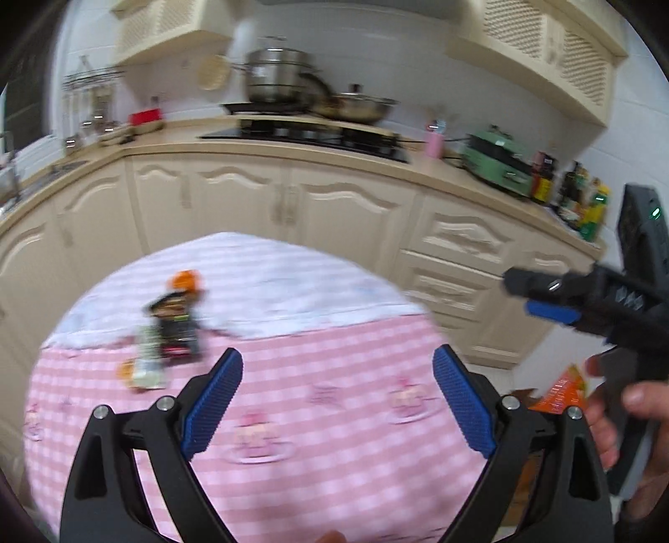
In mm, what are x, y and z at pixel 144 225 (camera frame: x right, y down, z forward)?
(-942, -262, 982)

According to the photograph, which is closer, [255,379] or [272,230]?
[255,379]

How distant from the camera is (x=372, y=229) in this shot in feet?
2.60

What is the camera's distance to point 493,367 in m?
1.10

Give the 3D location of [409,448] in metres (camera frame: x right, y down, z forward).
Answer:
(0.066, 0.154, 0.192)

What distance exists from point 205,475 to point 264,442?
0.208ft

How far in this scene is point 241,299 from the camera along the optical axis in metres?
0.31

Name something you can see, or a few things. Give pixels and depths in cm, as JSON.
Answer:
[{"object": "pale packet", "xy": [146, 368], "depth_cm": 19.5}, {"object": "dark crumpled wrapper", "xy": [176, 330], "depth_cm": 23.2}, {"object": "pink checked tablecloth", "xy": [335, 376], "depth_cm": 24.7}]

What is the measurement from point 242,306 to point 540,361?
4.153ft

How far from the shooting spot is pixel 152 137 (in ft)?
2.94

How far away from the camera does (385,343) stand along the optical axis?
28.8 cm

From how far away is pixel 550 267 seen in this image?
703mm

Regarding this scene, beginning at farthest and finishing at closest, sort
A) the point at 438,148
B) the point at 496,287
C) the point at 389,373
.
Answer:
the point at 438,148 → the point at 496,287 → the point at 389,373

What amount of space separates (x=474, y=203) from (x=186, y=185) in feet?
3.29

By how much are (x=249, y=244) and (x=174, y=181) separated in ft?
2.35

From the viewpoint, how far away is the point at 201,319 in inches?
10.47

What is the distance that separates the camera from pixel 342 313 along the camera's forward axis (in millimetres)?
314

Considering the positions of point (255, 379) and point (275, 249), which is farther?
point (275, 249)
